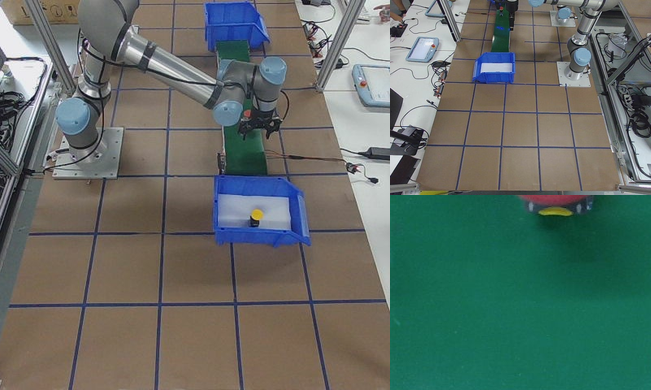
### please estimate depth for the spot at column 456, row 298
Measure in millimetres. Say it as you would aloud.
One hundred eighty-six millimetres.

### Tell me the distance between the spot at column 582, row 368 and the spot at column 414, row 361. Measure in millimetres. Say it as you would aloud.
Eighty-two millimetres.

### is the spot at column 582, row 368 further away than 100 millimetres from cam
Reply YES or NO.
YES.

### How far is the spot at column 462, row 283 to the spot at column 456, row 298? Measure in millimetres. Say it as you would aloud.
Eight millimetres.

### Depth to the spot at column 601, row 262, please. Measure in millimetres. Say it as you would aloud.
One hundred seventy-seven millimetres.

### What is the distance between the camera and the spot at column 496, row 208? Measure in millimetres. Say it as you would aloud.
One hundred seventy-seven millimetres.

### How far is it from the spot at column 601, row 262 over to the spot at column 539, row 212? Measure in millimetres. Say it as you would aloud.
Thirty-seven millimetres.

